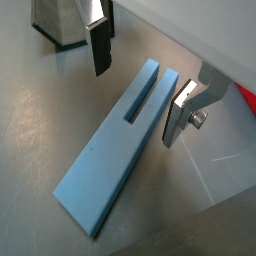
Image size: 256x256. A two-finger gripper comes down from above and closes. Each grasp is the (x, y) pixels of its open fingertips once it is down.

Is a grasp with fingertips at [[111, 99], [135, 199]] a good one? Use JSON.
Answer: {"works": true}

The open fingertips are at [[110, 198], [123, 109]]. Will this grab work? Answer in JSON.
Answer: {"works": false, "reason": "too_narrow"}

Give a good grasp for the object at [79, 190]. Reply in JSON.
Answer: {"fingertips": [[103, 113], [155, 151]]}

